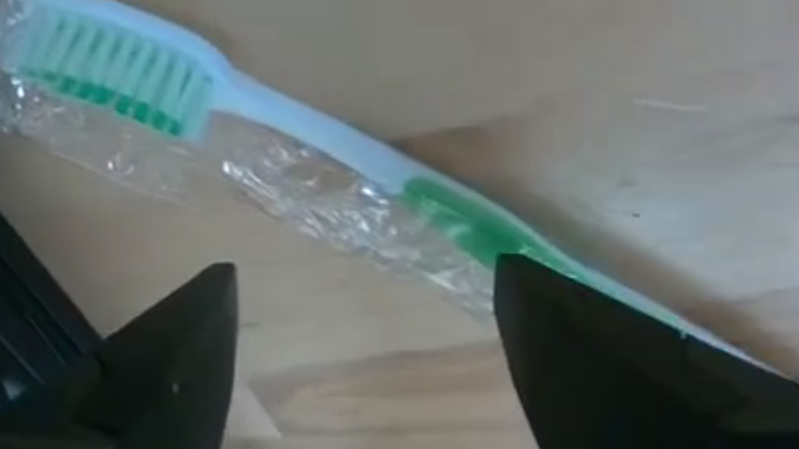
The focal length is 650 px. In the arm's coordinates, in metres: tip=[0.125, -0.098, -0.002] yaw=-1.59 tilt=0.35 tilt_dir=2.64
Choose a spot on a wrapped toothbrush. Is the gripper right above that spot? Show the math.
Wrapped toothbrush: pixel (268, 152)
Going straight down, the gripper lands at: (381, 196)
Error right in the image: about -0.021 m
Error up in the image: about 0.008 m
Image right, in the arm's axes = (cos(yaw), sin(yaw)) = (cos(-1.59), sin(-1.59)) = (-0.019, -1.000)
Image up, in the arm's axes = (-sin(yaw), cos(yaw)) = (1.000, -0.019)
Move = error right * image right + error up * image up = -0.021 * (-0.019, -1.000) + 0.008 * (1.000, -0.019) = (0.008, 0.021) m
New position = tip + move = (0.125, -0.098) + (0.008, 0.021) = (0.133, -0.077) m
Length of the move = sqrt(0.008^2 + 0.021^2) = 0.022 m
Lined up (within 0.02 m)? 0.022 >= 0.02, so no
